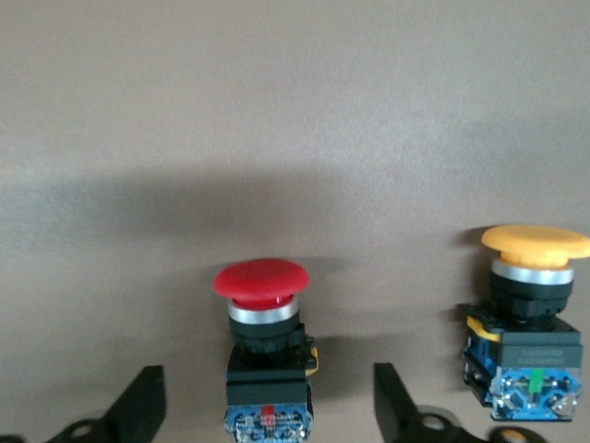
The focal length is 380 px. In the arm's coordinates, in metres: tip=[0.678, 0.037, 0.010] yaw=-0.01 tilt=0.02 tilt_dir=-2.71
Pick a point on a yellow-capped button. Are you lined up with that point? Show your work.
Yellow-capped button: pixel (527, 323)
Where the gripper would land: (268, 373)
Error right in the picture ≈ 0.104 m
Error up in the picture ≈ 0.025 m
Picture right, in the arm's axes = (cos(yaw), sin(yaw)) = (cos(-0.01), sin(-0.01)) = (1.000, -0.010)
Picture up, in the arm's axes = (-sin(yaw), cos(yaw)) = (0.010, 1.000)
Move = error right · picture right + error up · picture up = 0.104 · (1.000, -0.010) + 0.025 · (0.010, 1.000) = (0.104, 0.024) m
Goal = tip + move = (0.678, 0.037) + (0.104, 0.024) = (0.782, 0.061) m
Distance to move = √(0.104² + 0.024²) = 0.107 m
Lined up (within 0.02 m)? 0.107 ≥ 0.02, so no
